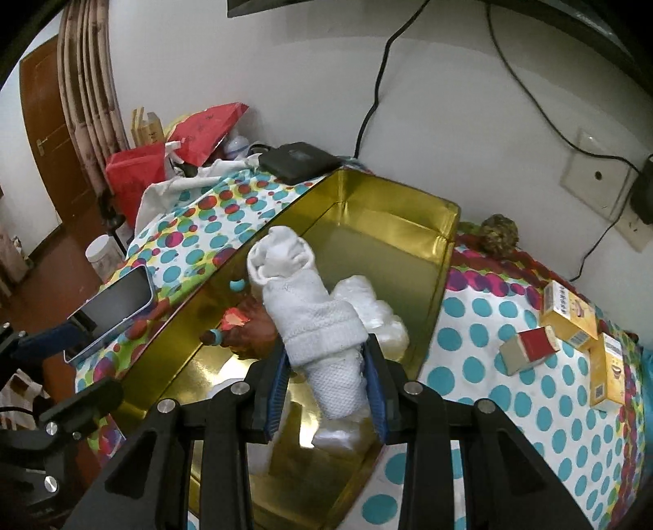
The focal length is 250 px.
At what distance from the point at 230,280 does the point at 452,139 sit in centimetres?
31.3

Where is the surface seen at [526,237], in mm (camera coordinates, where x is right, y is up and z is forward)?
(279, 55, 265)

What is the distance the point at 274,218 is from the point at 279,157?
222 mm

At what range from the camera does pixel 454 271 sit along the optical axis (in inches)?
9.76

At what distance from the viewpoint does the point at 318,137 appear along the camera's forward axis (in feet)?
1.325

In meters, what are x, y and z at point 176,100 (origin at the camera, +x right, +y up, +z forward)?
(-0.536, 0.632, 0.612)

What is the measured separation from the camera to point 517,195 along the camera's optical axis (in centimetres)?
24.5

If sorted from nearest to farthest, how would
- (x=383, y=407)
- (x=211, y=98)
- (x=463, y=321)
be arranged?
(x=383, y=407) < (x=463, y=321) < (x=211, y=98)

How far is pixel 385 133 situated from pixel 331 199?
0.147 metres

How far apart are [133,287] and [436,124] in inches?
16.48

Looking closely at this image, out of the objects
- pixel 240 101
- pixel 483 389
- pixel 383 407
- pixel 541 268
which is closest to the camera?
pixel 383 407

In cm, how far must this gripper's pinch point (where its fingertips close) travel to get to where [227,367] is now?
9.7

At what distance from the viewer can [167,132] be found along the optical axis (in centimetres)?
46.7

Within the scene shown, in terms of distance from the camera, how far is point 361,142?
35.9 cm

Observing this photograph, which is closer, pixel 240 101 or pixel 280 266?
pixel 280 266

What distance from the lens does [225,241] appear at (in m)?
0.277

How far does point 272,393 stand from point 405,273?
0.195 m

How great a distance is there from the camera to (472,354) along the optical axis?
184 millimetres

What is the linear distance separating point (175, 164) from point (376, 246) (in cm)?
43.7

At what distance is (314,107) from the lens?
1.200ft

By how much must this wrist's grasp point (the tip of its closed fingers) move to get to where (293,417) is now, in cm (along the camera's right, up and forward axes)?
(-2.4, -6.1, 2.5)

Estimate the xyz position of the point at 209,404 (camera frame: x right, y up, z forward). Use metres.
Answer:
(-0.037, -0.041, 0.067)

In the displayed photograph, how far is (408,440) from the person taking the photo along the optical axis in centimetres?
6.4

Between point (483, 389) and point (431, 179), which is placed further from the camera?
point (431, 179)

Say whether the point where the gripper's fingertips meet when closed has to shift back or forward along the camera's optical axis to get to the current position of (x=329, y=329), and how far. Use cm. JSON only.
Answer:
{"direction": "back", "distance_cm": 3.1}

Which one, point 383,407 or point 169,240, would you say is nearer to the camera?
point 383,407

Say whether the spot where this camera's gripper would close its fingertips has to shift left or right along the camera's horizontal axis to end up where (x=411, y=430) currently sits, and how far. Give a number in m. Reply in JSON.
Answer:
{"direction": "right", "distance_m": 0.025}
